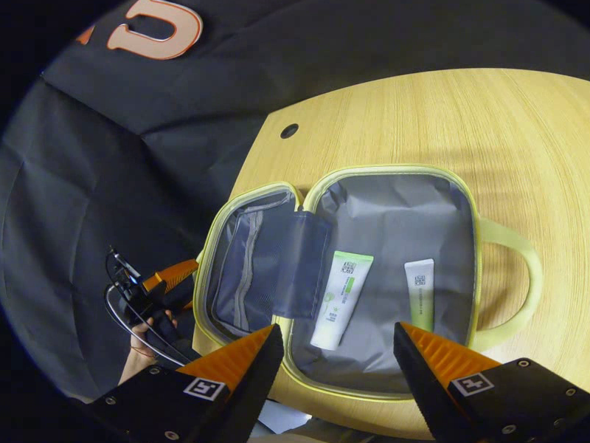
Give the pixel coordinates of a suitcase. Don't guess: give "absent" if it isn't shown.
(396,211)
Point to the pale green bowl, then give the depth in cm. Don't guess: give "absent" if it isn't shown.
absent
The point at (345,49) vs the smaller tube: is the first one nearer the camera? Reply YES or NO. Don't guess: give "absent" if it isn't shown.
NO
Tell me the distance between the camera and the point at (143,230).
76.8 centimeters
